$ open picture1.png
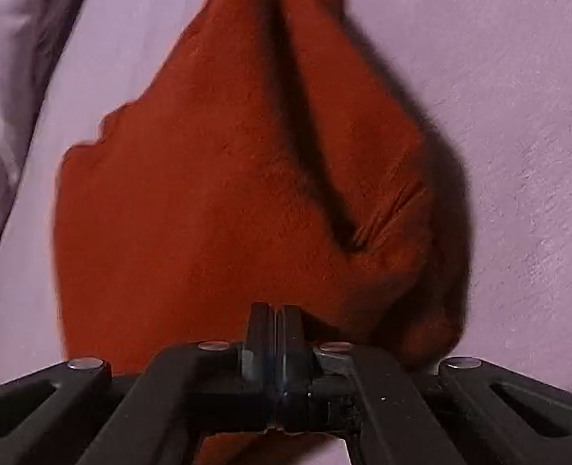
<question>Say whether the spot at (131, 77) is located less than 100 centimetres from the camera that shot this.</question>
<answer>yes</answer>
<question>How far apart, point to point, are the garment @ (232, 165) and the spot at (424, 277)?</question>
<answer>The distance separating the garment @ (232, 165) and the spot at (424, 277) is roughly 7.2 centimetres.</answer>
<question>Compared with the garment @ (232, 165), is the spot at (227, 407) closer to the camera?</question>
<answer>yes</answer>
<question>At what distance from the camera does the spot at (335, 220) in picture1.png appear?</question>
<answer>In camera coordinates, the spot at (335, 220) in picture1.png has a depth of 16.1 centimetres.</answer>
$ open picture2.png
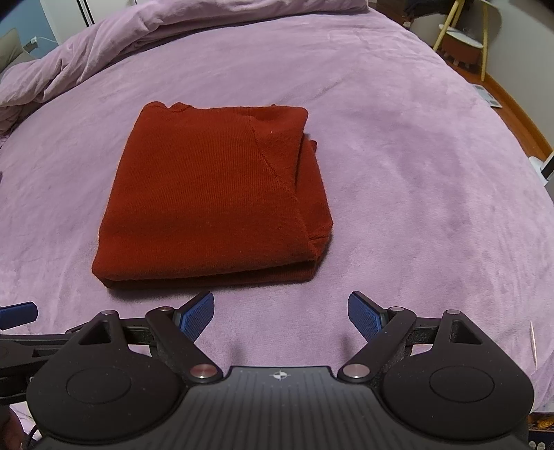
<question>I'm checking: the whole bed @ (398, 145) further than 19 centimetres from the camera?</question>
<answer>yes</answer>
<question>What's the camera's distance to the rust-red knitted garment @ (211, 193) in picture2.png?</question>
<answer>Looking through the camera, the rust-red knitted garment @ (211, 193) in picture2.png is about 21.8 centimetres away.</answer>
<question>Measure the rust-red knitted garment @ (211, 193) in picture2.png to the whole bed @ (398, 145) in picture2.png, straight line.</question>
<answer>Taking depth into account, the rust-red knitted garment @ (211, 193) in picture2.png and the whole bed @ (398, 145) in picture2.png are 23.4 centimetres apart.</answer>
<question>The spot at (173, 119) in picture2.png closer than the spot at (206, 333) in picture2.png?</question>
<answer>no</answer>
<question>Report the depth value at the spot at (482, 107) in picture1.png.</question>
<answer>From where the picture was taken, the spot at (482, 107) in picture1.png is about 15.5 centimetres away.</answer>
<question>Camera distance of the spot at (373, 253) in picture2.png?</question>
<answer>From where the picture was taken, the spot at (373, 253) in picture2.png is about 22.4 centimetres away.</answer>
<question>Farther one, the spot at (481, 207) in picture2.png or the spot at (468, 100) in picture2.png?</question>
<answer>Of the pair the spot at (481, 207) in picture2.png and the spot at (468, 100) in picture2.png, the one farther out is the spot at (468, 100) in picture2.png.</answer>
